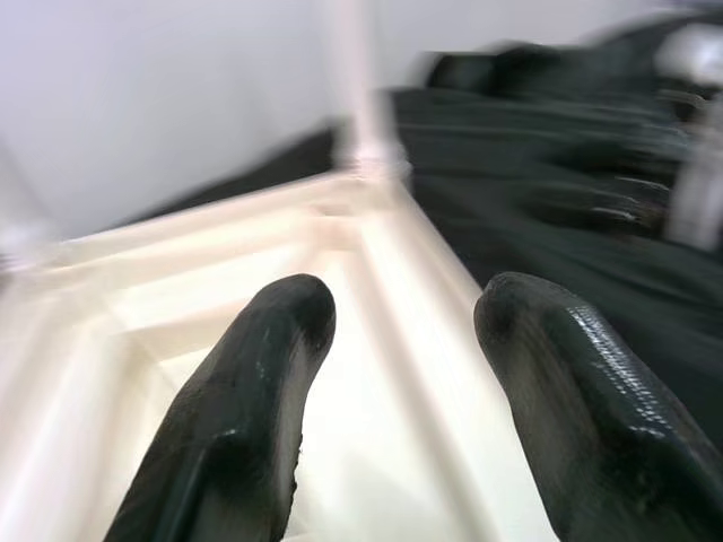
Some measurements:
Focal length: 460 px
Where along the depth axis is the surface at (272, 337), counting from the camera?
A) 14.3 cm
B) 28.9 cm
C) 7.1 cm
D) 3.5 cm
C) 7.1 cm
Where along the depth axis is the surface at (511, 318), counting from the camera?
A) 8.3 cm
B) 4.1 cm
A) 8.3 cm
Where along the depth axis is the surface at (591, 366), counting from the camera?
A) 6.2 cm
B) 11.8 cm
A) 6.2 cm
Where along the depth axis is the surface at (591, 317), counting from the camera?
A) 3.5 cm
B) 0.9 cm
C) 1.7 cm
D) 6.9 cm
D) 6.9 cm
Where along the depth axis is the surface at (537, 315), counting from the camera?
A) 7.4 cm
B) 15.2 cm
A) 7.4 cm
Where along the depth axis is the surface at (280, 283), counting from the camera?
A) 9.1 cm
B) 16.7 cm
A) 9.1 cm
